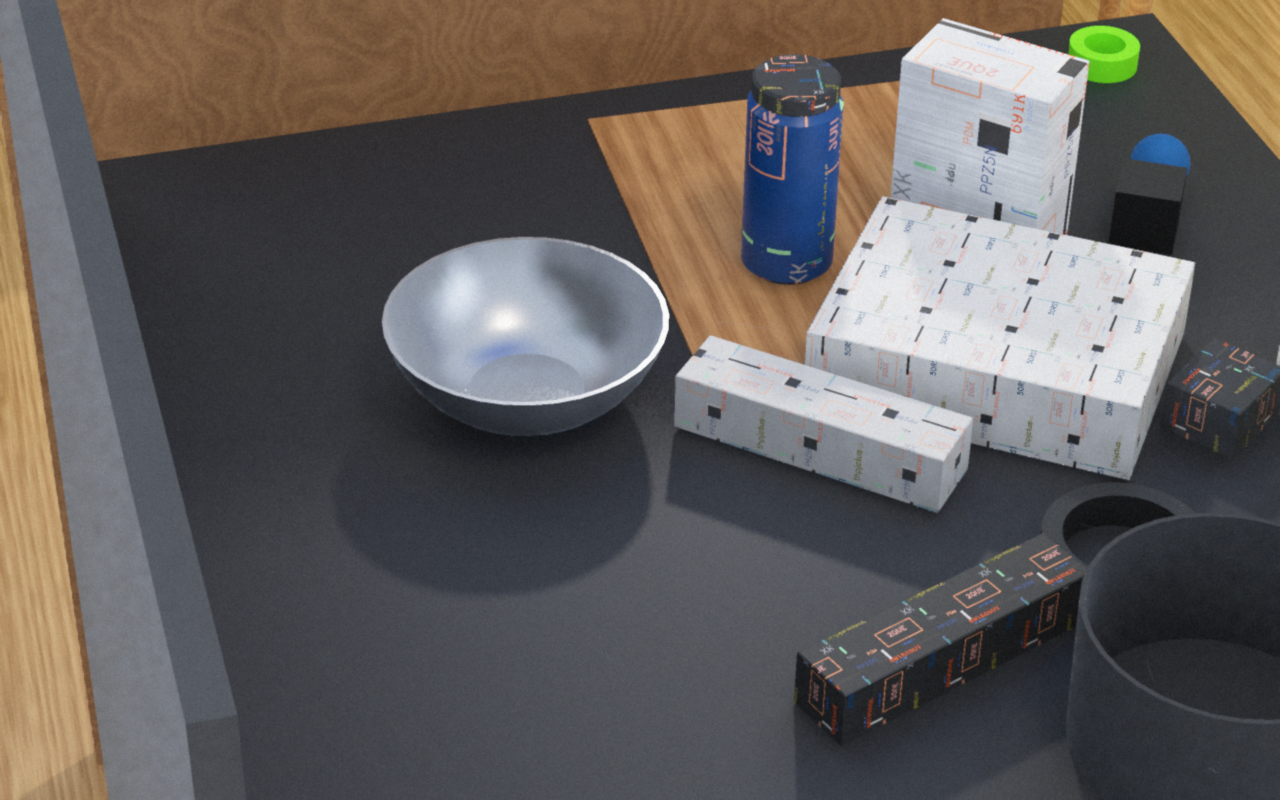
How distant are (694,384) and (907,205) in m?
0.229

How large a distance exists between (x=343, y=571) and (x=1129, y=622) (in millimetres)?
464

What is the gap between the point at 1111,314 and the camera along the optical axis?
1789mm

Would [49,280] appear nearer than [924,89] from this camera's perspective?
Yes

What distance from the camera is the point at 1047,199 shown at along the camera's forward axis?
6.157 feet

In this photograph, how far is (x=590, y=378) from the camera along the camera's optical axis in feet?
5.974

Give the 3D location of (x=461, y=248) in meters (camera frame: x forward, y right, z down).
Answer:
(1.839, -0.117, -0.100)

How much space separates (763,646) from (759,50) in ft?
2.792

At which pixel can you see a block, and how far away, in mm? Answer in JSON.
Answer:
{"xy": [1147, 206], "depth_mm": 1933}

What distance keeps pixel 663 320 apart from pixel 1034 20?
771mm

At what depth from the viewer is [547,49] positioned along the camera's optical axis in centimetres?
229.6

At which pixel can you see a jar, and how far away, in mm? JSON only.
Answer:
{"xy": [791, 169], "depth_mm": 1848}

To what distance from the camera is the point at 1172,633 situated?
1628 millimetres

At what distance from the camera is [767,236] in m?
1.886

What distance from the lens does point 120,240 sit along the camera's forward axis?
1.948 metres

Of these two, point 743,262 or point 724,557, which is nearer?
point 724,557

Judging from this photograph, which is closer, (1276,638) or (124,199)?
(1276,638)

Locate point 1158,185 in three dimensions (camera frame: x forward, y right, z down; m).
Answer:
(1.939, 0.359, -0.149)

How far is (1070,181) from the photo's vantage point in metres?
1.910
